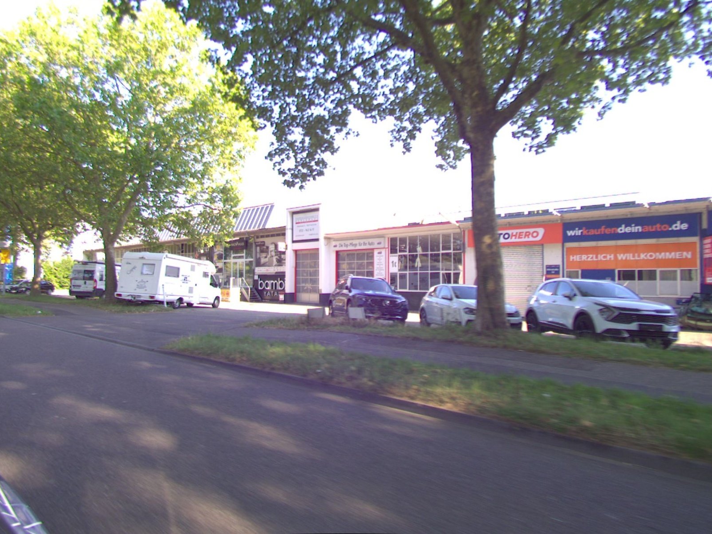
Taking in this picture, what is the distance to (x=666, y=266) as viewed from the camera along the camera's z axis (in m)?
19.9

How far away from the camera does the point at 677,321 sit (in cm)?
935

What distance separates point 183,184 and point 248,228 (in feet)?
52.3

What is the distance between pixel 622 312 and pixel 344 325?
20.4 ft

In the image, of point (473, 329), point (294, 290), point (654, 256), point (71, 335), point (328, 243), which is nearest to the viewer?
point (473, 329)

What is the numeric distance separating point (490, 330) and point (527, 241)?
1596cm

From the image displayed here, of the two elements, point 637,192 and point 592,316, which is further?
point 637,192

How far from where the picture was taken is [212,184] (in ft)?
87.7

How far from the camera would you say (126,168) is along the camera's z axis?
19642mm

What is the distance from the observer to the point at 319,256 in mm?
32537

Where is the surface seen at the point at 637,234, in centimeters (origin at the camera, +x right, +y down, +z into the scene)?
(1272, -142, 2029)

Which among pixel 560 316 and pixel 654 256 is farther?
pixel 654 256

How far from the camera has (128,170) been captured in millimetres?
21060

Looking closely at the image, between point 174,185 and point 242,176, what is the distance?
12.7 feet

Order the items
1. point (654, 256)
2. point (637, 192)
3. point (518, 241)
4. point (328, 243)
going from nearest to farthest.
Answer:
point (654, 256) → point (518, 241) → point (328, 243) → point (637, 192)

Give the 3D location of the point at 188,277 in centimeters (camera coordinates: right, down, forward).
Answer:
(-907, 57, 2379)

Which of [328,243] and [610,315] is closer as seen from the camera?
[610,315]

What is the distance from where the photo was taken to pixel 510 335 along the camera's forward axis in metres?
8.56

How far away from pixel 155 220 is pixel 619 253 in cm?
2469

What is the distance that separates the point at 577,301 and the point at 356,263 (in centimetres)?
2544

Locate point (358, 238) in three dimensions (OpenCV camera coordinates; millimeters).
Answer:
(151, -1922, 31048)

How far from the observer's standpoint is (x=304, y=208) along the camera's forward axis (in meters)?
33.9

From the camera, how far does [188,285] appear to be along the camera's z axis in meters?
23.9
